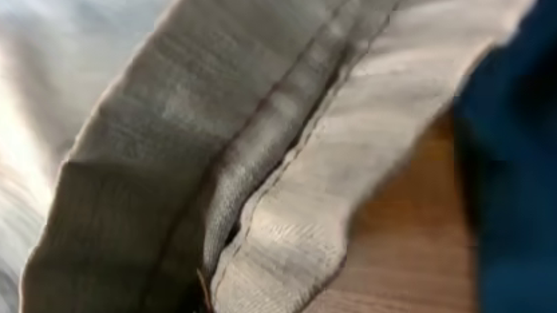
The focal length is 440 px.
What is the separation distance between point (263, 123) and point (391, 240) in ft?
0.228

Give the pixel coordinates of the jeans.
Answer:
(212, 105)

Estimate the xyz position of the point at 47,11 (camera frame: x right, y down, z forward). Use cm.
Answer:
(-13.4, -8.5, 23.7)

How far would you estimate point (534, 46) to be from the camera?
0.132 meters

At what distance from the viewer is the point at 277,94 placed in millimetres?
141

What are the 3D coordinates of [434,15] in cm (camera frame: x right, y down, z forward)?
(4.9, -4.4, 14.0)

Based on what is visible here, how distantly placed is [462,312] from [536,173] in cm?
5.5

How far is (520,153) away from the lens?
0.466 ft

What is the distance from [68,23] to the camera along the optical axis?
23.1 centimetres

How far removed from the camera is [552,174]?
0.456 ft

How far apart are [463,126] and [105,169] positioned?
0.378 ft

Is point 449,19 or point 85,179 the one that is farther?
point 449,19

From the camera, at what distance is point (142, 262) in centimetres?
11.8

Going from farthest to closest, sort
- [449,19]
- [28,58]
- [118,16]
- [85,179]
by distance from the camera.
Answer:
[28,58]
[118,16]
[449,19]
[85,179]

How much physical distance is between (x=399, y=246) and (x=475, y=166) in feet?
0.133

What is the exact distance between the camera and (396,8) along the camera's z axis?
144 mm

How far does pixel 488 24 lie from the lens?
0.439 feet

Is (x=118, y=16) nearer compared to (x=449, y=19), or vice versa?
(x=449, y=19)
